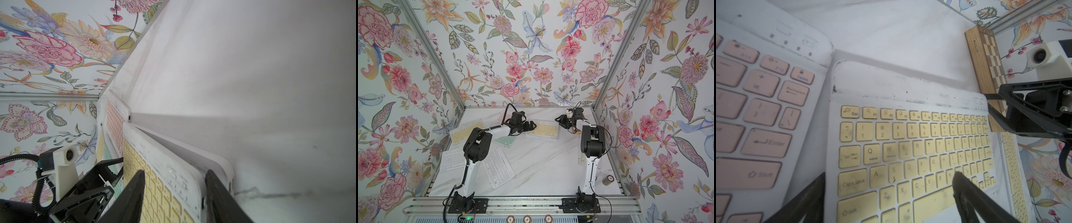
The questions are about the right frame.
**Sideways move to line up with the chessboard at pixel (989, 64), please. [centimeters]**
right by 22.6cm

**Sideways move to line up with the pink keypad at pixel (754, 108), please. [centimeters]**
left by 8.6cm

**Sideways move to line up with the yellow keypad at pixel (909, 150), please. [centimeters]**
right by 1.6cm

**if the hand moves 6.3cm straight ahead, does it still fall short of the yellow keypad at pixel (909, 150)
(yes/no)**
no

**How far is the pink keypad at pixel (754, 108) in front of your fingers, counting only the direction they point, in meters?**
around 0.007m

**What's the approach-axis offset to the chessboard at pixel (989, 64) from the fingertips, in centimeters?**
around 24.0cm

